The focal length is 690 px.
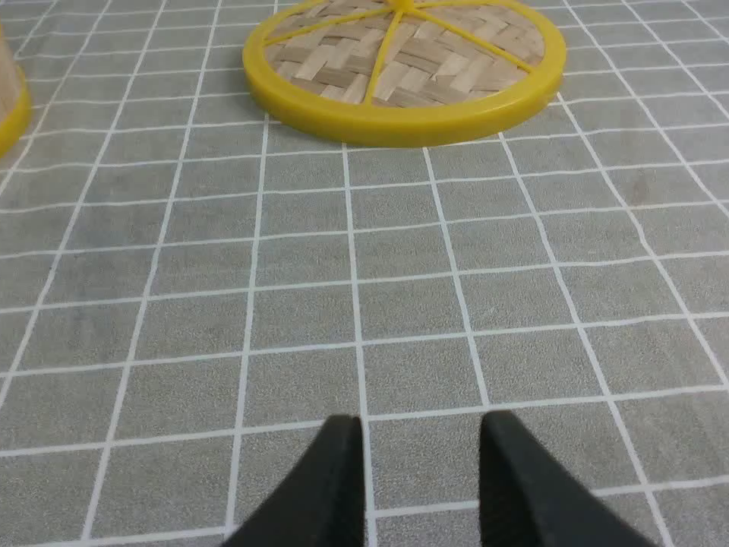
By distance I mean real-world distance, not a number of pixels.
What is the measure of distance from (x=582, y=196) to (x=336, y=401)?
0.604 feet

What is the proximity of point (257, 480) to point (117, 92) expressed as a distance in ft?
1.094

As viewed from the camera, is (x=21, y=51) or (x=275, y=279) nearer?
(x=275, y=279)

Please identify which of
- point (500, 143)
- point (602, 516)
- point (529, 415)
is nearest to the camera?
point (602, 516)

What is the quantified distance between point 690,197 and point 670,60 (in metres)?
0.170

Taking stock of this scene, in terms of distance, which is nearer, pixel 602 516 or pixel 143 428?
pixel 602 516

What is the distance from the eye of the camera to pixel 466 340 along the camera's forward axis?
0.291 m

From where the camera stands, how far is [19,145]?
0.432 meters

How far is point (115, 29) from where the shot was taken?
0.565 m

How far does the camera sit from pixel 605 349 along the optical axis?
11.15 inches

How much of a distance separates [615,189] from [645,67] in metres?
0.156

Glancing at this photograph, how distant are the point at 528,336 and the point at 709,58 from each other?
0.315 m

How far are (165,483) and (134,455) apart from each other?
0.019 meters

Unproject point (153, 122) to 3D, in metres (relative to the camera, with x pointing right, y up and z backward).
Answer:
(-0.134, 0.096, -0.447)

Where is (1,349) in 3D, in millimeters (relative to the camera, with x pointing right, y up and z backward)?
(-155, -33, -302)

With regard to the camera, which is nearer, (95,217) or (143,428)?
(143,428)

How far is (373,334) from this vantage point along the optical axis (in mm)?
297

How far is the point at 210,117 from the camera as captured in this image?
0.449 metres

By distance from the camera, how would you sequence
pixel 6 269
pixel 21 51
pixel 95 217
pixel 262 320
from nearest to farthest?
pixel 262 320 → pixel 6 269 → pixel 95 217 → pixel 21 51

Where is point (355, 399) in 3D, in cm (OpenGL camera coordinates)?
(-0.4, -5.0, -27.1)

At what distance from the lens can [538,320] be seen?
298 millimetres

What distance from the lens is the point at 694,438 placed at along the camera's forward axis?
248 millimetres

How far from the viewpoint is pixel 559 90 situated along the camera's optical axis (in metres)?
0.459
